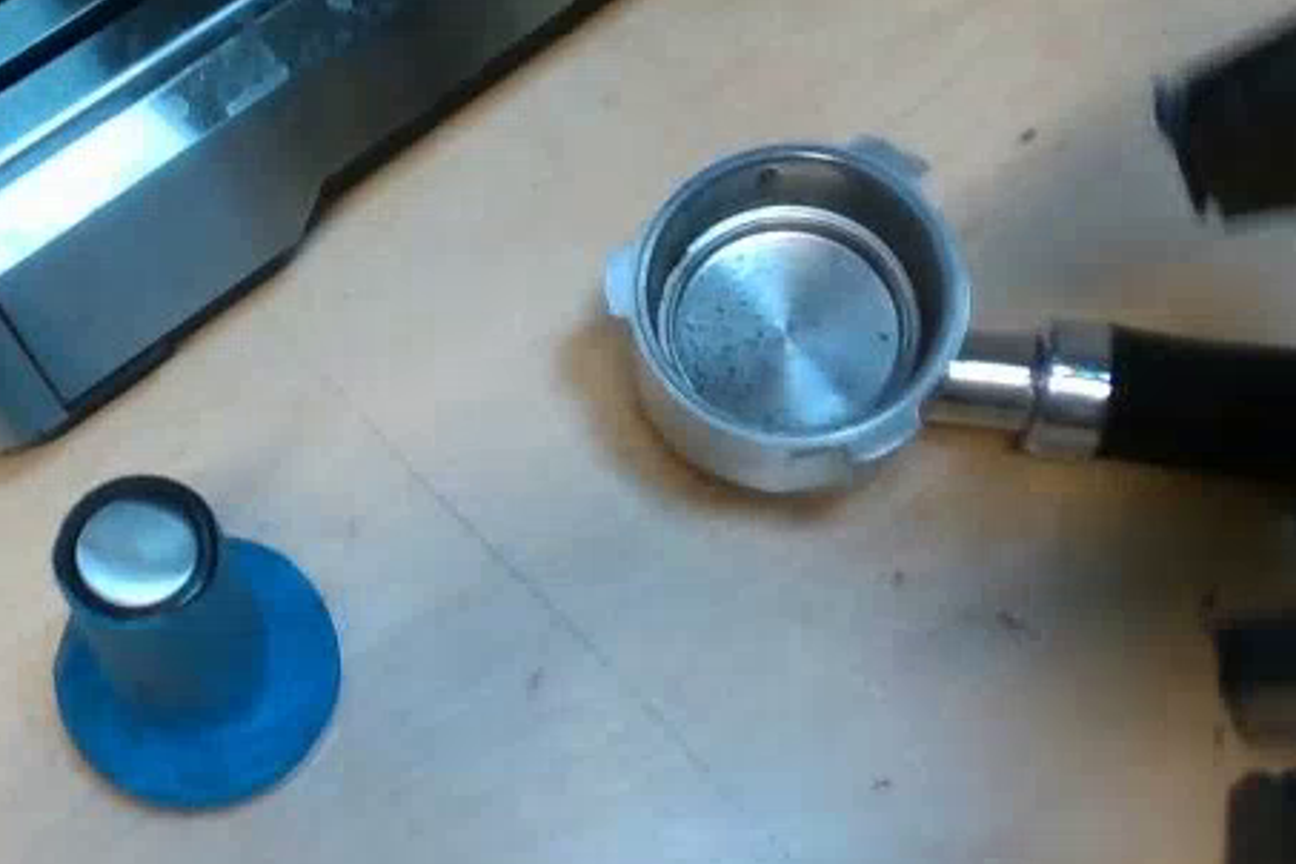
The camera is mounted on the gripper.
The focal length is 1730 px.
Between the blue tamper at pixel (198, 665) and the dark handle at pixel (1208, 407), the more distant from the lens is the dark handle.
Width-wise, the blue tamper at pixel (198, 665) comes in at 4.9 cm.
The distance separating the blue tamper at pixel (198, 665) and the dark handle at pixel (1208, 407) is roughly 18.8 cm.
